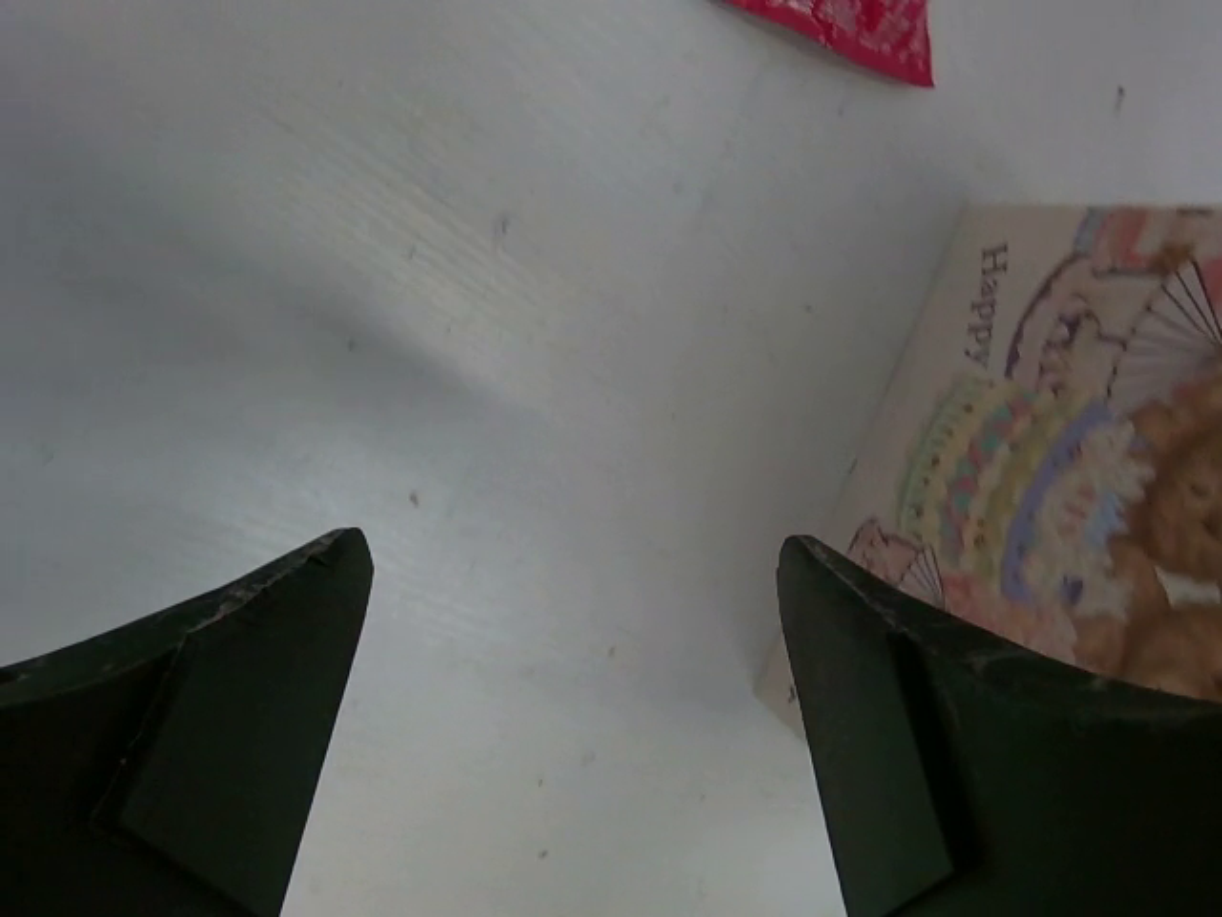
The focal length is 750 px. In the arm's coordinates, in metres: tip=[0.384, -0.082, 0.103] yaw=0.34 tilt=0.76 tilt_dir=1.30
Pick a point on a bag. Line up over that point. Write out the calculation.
Bag: at (1072, 476)
Going straight down, the gripper lands at: (447, 454)
Offset right in the image ≈ 0.164 m
Offset up in the image ≈ -0.007 m
Image right, in the arm's axes = (cos(yaw), sin(yaw)) = (cos(0.34), sin(0.34)) = (0.943, 0.333)
Image up, in the arm's axes = (-sin(yaw), cos(yaw)) = (-0.333, 0.943)
Move = offset right × image right + offset up × image up = 0.164 × (0.943, 0.333) + (-0.007) × (-0.333, 0.943) = (0.157, 0.048) m
New position = tip + move = (0.384, -0.082) + (0.157, 0.048) = (0.541, -0.034) m
Distance to move = √(0.157² + 0.048²) = 0.164 m
Lined up before moving (within 0.02 m)? 0.164 ≥ 0.02, so no
